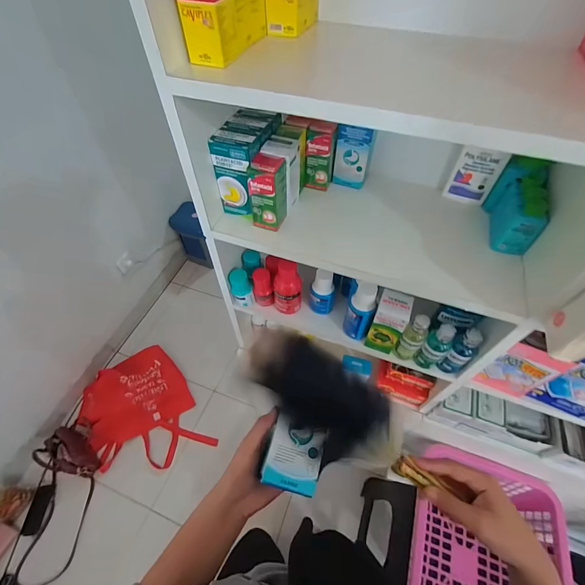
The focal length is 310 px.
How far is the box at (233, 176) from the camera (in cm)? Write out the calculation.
Edges: (239, 126), (225, 212)
Actual size ≈ 13.5 cm
Size in the image = √((239 - 225)² + (212 - 126)²) = 87 px
Distance from the camera = focal length × actual size / size in the image = 310 × 13.5 / 87 = 48.1 cm
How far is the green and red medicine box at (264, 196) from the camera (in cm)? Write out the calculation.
Edges: (266, 154), (266, 229)
Actual size ≈ 11.4 cm
Size in the image = 229 - 154 = 75 px
Distance from the camera = focal length × actual size / size in the image = 310 × 11.4 / 75 = 47.1 cm
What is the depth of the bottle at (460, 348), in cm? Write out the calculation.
Edges: (478, 329), (446, 373)
Actual size ≈ 9.6 cm
Size in the image = √((478 - 446)² + (373 - 329)²) = 54 px
Distance from the camera = focal length × actual size / size in the image = 310 × 9.6 / 54 = 55.1 cm
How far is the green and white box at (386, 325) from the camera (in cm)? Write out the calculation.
Edges: (401, 292), (379, 351)
Actual size ≈ 11.4 cm
Size in the image = √((401 - 379)² + (351 - 292)²) = 63 px
Distance from the camera = focal length × actual size / size in the image = 310 × 11.4 / 63 = 56.1 cm
